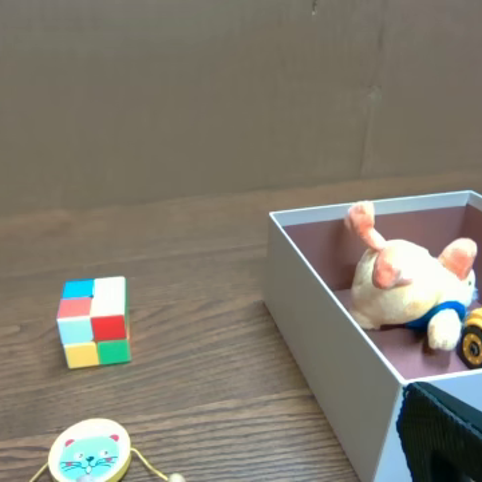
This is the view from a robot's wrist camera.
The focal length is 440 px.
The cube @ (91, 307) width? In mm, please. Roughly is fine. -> 50
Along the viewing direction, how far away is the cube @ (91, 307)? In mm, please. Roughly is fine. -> 323
